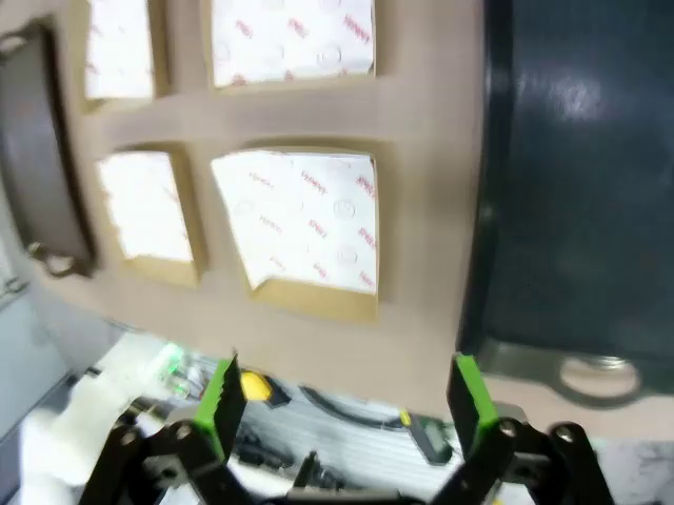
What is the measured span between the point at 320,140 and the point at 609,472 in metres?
2.229

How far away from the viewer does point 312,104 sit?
27.0 cm

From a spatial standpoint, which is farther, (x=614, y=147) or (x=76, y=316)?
(x=76, y=316)

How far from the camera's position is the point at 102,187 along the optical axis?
15.96 inches

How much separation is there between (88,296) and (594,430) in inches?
29.60

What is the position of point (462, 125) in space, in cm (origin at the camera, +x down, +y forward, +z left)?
(-9.2, 24.0, -8.2)

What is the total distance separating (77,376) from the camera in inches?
131.78

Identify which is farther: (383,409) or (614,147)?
(383,409)

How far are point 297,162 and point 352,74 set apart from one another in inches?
3.16

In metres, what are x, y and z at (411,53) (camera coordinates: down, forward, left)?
(-0.140, 0.228, -0.046)

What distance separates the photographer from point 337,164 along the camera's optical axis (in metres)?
0.283

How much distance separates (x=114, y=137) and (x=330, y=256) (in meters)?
0.278

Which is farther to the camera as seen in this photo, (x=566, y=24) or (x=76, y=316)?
(x=76, y=316)

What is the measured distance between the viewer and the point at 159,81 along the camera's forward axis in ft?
0.944

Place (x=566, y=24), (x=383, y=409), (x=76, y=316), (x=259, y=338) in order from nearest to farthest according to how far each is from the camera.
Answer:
(x=566, y=24) → (x=259, y=338) → (x=383, y=409) → (x=76, y=316)

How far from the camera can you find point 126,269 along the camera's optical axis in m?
0.458

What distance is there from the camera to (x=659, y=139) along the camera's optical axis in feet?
0.608

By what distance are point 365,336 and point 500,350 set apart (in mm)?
128

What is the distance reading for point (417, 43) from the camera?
0.732 feet

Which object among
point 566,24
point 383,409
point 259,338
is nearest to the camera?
point 566,24

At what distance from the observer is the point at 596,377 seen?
28.9cm

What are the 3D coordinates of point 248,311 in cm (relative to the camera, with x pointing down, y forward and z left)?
(5.6, 41.0, 10.3)

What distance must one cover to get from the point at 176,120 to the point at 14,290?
4.004m
